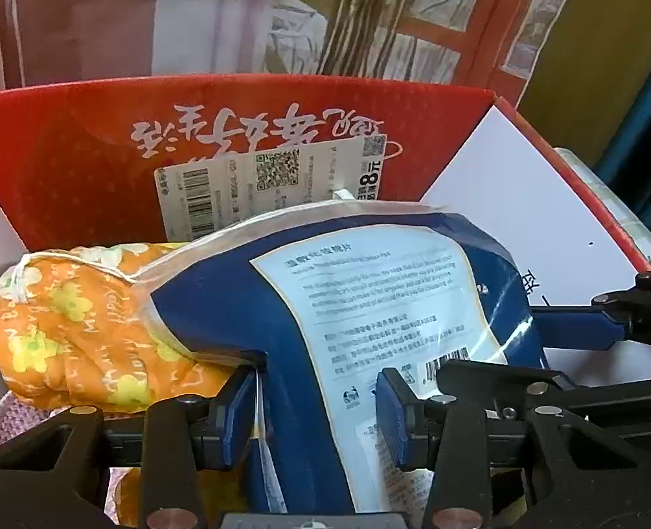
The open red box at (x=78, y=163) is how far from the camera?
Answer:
21 centimetres
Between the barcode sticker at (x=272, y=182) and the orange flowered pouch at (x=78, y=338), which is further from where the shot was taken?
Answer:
the barcode sticker
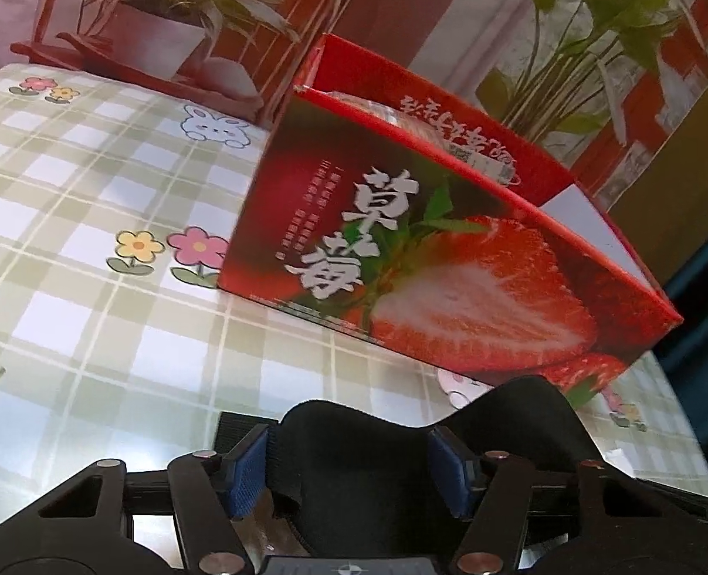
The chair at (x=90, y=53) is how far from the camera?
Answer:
47 centimetres
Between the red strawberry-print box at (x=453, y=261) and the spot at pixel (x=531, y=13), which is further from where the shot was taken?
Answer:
the spot at pixel (x=531, y=13)
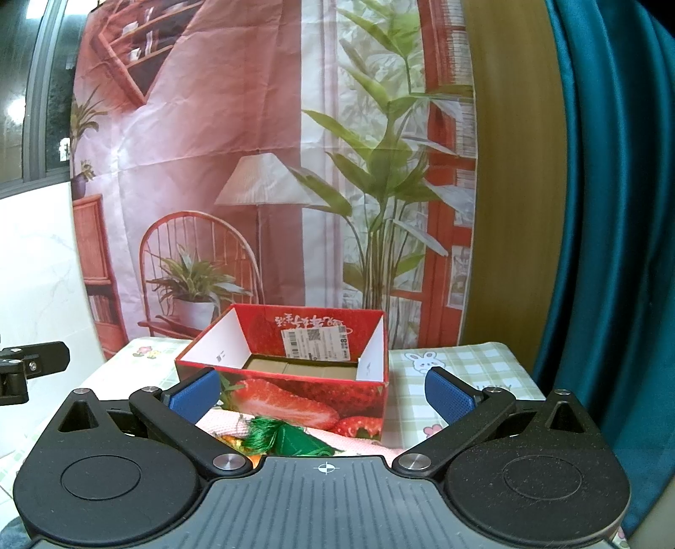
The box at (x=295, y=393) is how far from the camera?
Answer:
41 centimetres
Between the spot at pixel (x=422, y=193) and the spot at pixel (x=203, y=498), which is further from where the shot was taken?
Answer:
the spot at pixel (x=422, y=193)
